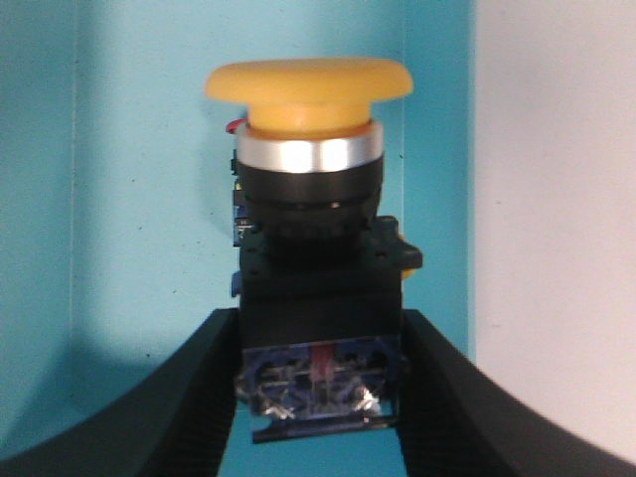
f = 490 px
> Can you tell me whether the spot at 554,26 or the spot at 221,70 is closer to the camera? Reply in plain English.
Out of the spot at 554,26 and the spot at 221,70, closest to the camera is the spot at 221,70.
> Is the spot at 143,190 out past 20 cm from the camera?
yes
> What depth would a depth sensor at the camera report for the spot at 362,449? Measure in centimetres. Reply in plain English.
The spot at 362,449 is at a depth of 27.2 cm.
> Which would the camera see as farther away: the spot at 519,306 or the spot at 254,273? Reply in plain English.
Of the spot at 519,306 and the spot at 254,273, the one farther from the camera is the spot at 519,306.
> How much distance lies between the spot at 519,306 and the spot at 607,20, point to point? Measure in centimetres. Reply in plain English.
The Euclidean distance from the spot at 519,306 to the spot at 607,20 measures 20.9 cm.
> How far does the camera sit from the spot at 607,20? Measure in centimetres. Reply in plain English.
The distance between the lens and the spot at 607,20 is 34.3 cm.
